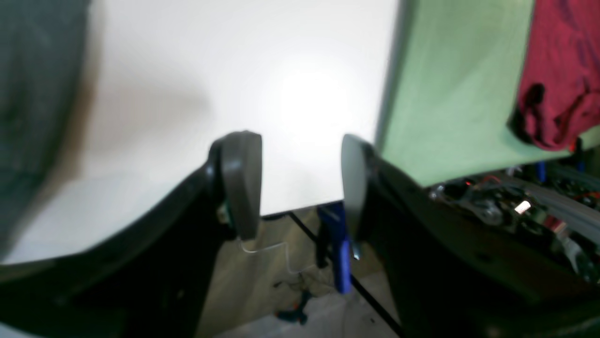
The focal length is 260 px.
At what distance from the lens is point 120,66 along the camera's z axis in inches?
4.83

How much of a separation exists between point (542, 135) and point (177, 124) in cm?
43.5

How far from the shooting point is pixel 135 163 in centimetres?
14.0

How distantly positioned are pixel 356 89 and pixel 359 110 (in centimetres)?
1.7

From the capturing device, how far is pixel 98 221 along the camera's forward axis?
14.1cm

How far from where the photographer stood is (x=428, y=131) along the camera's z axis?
0.795 ft

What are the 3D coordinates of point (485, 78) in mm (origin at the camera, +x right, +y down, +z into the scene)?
(188, -93, 260)

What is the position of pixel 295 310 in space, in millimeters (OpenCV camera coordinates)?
(-28, 753, 1369)

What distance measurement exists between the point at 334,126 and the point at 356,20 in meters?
0.073

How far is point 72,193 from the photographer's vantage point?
131 mm

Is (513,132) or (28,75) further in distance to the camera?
(513,132)

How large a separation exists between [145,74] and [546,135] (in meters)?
0.461

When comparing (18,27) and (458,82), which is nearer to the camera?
(18,27)

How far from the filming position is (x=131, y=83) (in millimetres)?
127

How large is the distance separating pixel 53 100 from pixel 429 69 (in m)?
0.248

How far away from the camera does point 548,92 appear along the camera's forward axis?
343 millimetres

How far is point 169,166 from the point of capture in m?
0.149

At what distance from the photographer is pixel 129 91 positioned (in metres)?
0.127

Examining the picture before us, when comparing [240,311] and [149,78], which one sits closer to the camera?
[149,78]

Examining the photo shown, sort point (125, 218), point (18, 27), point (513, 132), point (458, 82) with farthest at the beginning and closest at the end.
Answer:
point (513, 132) → point (458, 82) → point (125, 218) → point (18, 27)

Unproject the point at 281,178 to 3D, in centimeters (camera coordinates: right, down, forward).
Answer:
(-1.4, 0.7, 18.8)

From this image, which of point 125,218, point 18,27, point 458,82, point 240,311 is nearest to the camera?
point 18,27

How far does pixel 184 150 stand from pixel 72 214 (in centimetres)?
6.5
